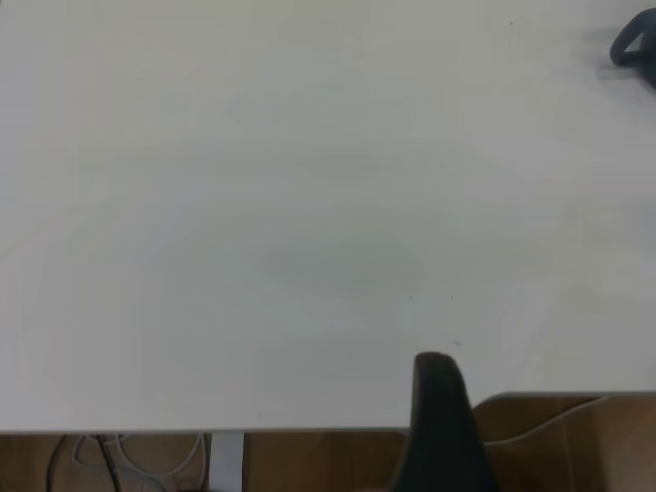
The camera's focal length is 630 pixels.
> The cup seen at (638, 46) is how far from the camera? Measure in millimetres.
Maybe 583 mm.
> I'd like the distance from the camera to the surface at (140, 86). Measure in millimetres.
574 mm or so.
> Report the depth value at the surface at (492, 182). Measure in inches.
Maybe 21.0 in.
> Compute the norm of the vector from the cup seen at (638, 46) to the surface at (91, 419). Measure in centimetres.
approx 56.4 cm
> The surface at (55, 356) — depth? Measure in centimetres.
Its depth is about 47.4 cm.
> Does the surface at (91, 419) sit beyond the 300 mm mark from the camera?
Yes
